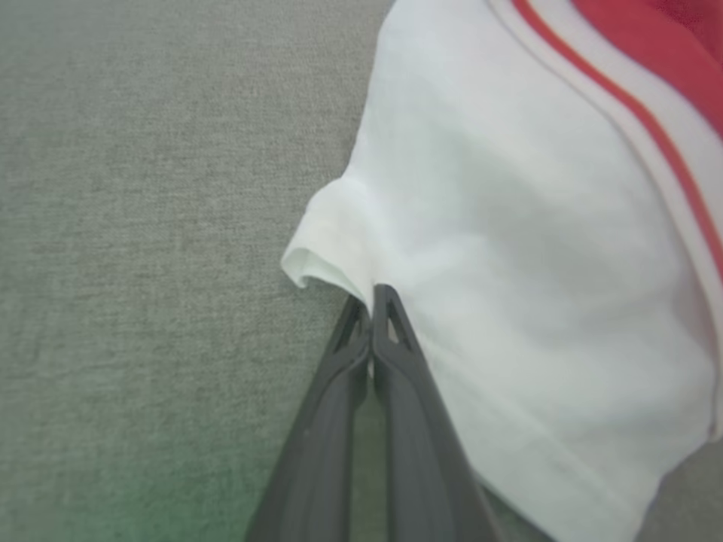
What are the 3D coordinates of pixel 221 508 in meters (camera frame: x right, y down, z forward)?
(-0.033, 0.055, 0.082)

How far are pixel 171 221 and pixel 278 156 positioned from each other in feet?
0.147

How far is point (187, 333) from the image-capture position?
100 millimetres

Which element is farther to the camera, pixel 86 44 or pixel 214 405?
pixel 86 44

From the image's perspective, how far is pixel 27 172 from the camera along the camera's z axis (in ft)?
0.394

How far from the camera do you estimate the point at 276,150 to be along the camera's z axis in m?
0.139

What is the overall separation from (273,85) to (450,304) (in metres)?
0.126

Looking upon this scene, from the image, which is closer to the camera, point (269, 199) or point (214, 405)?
point (214, 405)

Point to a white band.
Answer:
(524, 263)

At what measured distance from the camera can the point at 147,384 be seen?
0.092m

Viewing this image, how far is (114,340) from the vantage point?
9.6 cm

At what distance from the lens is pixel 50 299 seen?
0.099m

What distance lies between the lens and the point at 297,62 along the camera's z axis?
0.176 m

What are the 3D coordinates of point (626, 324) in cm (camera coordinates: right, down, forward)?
(6.7, 1.4, 9.0)

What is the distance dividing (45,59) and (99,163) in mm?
79

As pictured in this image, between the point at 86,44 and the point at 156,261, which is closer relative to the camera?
the point at 156,261

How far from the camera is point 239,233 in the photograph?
0.117m

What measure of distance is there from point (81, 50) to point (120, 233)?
4.48 inches
